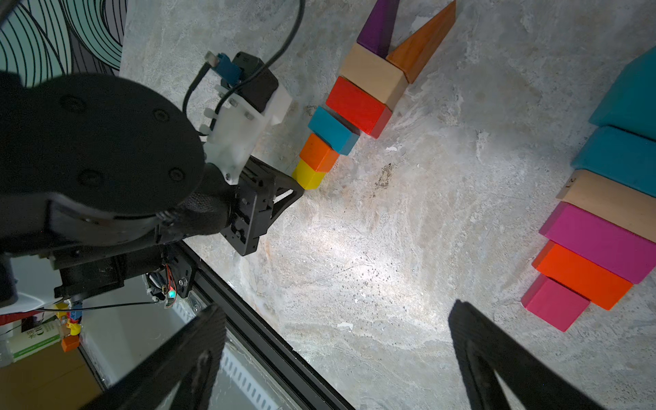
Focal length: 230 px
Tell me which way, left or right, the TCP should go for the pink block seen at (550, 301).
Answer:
right
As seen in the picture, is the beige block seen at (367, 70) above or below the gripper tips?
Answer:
above
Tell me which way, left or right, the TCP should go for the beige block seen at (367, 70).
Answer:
right
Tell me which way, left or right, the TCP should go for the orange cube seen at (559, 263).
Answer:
right
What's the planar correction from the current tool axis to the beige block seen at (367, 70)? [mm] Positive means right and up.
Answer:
(30, 95)
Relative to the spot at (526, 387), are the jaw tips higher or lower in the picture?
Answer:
higher
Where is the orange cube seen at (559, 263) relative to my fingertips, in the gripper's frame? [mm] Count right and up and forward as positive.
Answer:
(175, -33, 80)
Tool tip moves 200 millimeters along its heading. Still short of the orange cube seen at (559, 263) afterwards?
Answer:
no
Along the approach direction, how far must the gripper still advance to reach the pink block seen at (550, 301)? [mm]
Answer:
69
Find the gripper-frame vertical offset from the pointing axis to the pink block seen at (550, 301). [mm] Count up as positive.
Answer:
-58
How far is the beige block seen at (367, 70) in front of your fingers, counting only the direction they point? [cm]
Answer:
18.6
